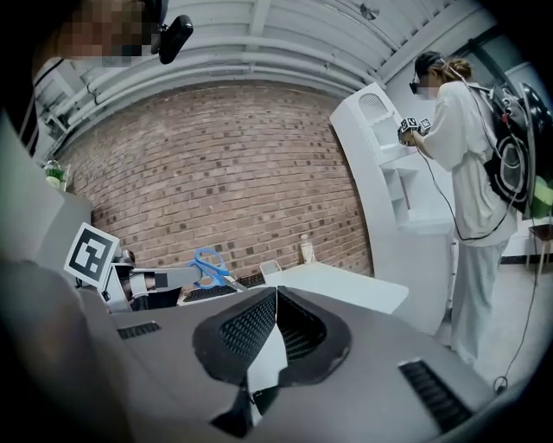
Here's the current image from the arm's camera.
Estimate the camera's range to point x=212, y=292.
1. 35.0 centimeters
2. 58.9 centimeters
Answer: 2.
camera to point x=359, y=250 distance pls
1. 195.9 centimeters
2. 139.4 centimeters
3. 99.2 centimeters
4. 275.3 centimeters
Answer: 3.
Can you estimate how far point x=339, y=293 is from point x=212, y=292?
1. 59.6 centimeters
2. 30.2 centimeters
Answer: 1.
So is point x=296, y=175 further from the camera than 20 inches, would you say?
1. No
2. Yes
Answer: 2.
